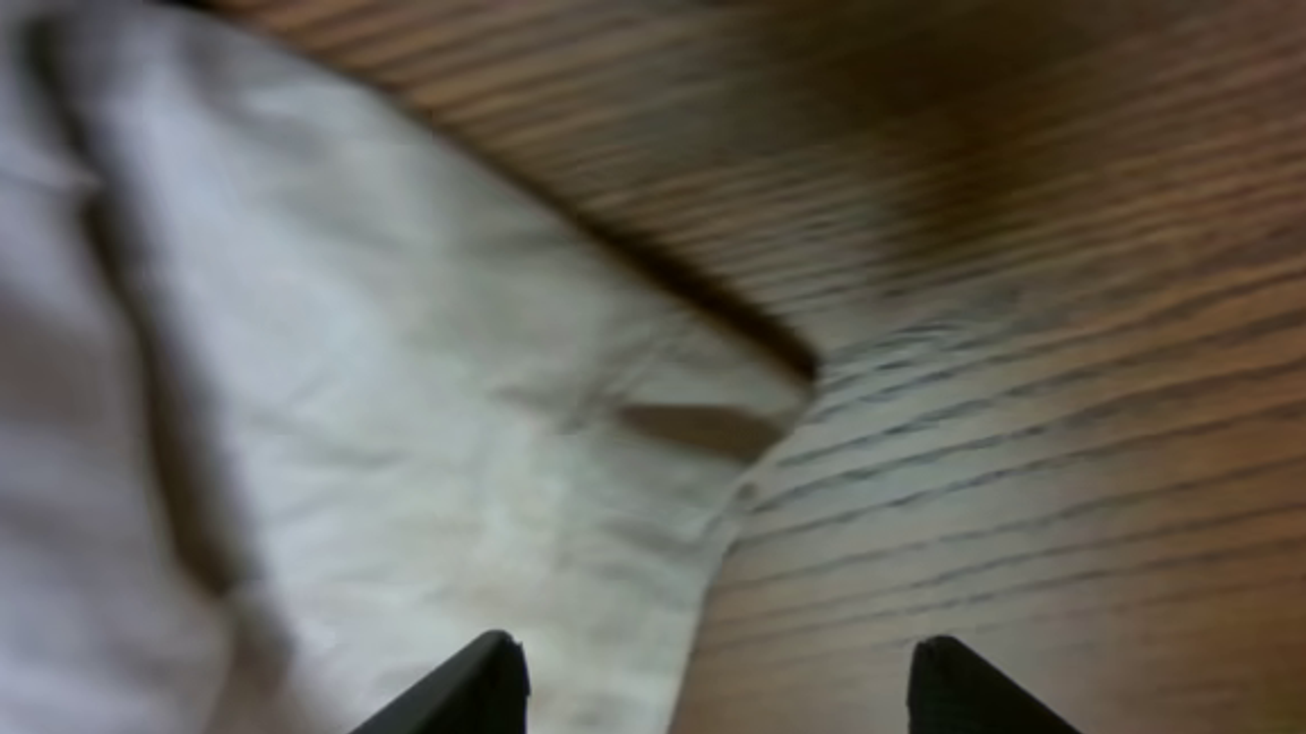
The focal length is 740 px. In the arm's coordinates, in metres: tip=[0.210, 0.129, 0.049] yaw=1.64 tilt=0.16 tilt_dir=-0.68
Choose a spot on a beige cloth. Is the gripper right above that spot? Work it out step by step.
Beige cloth: at (478, 429)
Going straight down, the gripper lands at: (748, 434)
Error right in the picture ≈ -0.055 m
Error up in the picture ≈ -0.003 m
Picture right, in the arm's axes = (cos(yaw), sin(yaw)) = (cos(1.64), sin(1.64)) = (-0.069, 0.998)
Picture up, in the arm's axes = (-sin(yaw), cos(yaw)) = (-0.998, -0.069)
Move = error right · picture right + error up · picture up = -0.055 · (-0.069, 0.998) + (-0.003) · (-0.998, -0.069) = (0.007, -0.055) m
New position = tip + move = (0.210, 0.129) + (0.007, -0.055) = (0.217, 0.074) m
Distance to move = √(0.007² + (-0.055)²) = 0.055 m
Lined up (within 0.02 m)? 0.055 ≥ 0.02, so no
